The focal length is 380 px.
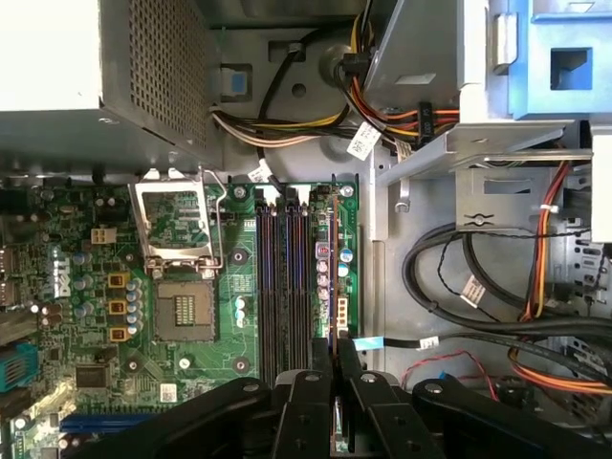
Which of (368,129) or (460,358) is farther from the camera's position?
(460,358)

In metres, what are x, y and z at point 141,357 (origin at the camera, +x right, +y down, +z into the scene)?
(-0.115, 0.086, 0.261)

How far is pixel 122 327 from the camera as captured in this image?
0.254 meters

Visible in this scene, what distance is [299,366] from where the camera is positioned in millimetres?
253

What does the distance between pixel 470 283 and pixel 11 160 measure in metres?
0.288

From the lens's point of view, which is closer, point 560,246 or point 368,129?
point 368,129

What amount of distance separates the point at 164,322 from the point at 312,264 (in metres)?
0.109

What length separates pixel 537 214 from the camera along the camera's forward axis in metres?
0.210

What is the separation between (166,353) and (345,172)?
6.96 inches

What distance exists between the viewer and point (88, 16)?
111 mm

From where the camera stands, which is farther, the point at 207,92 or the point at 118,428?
the point at 118,428

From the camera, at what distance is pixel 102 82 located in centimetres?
11.2

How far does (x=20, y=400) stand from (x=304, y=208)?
234 mm

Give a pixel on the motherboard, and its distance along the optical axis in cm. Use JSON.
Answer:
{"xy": [183, 288], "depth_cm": 25.6}

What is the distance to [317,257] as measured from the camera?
0.249 metres

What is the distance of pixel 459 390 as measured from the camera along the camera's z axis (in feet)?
0.351

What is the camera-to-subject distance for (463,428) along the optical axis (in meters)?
0.098

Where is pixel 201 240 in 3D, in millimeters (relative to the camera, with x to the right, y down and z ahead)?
(-71, 5, 256)
